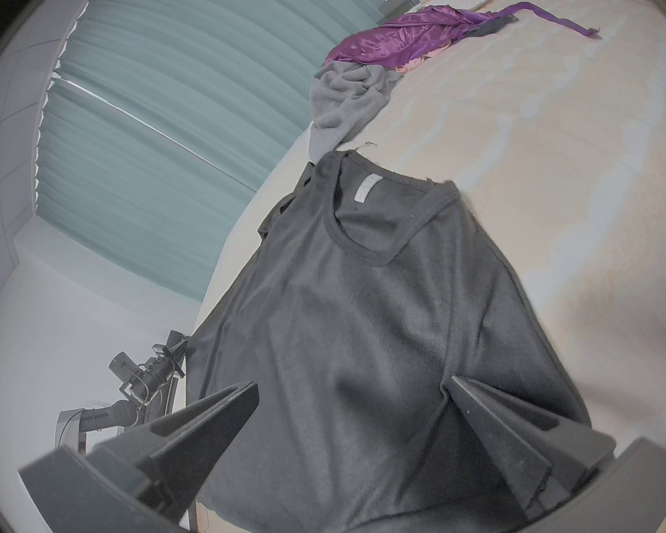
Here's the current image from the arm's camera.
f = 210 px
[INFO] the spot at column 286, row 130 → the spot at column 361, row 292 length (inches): 62.9
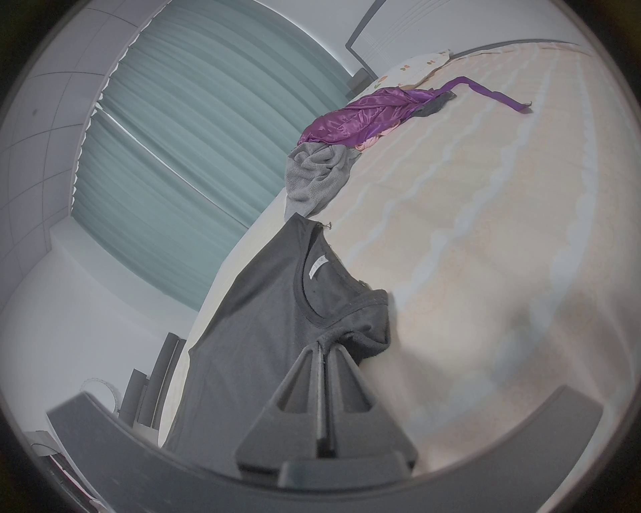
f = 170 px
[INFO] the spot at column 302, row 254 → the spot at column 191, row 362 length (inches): 21.0
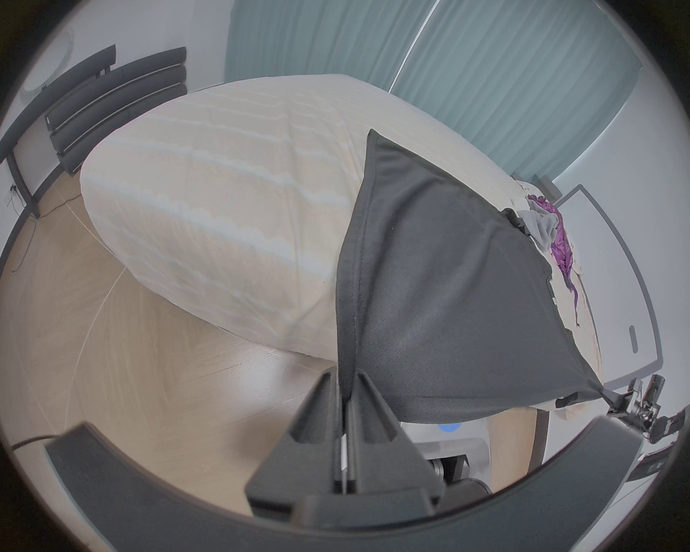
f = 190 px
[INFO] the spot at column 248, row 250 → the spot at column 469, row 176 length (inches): 23.1
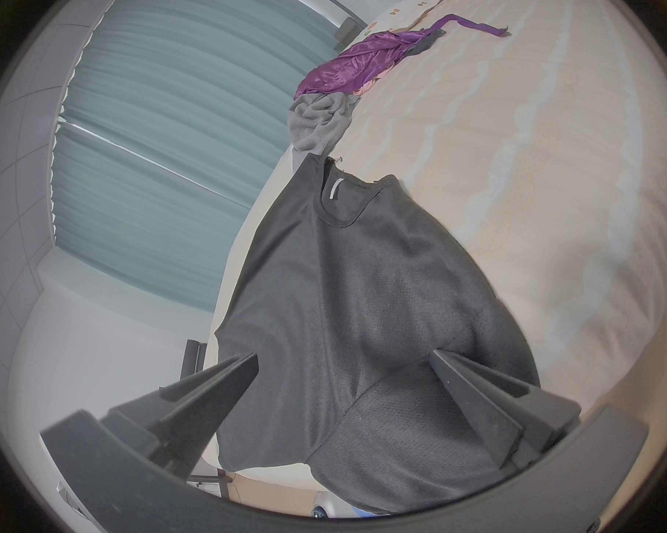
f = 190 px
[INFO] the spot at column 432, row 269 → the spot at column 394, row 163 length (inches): 5.0
